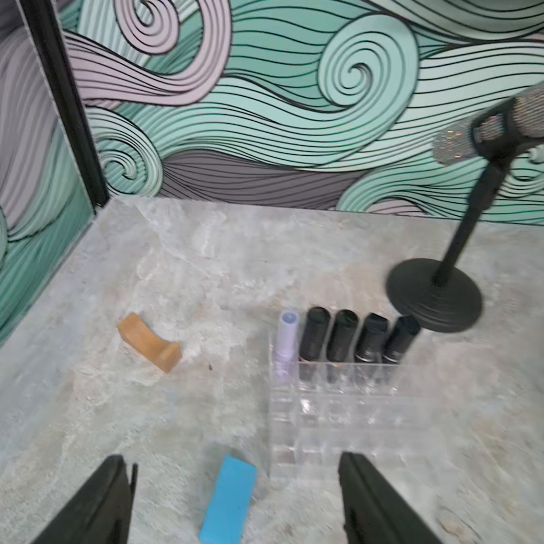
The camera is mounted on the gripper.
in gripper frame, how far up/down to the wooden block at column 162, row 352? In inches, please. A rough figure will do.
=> down 5 inches
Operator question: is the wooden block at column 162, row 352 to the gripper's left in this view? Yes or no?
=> yes
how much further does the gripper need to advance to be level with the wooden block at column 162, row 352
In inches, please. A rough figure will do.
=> 8 inches
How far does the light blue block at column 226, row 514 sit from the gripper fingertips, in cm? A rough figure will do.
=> 18 centimetres
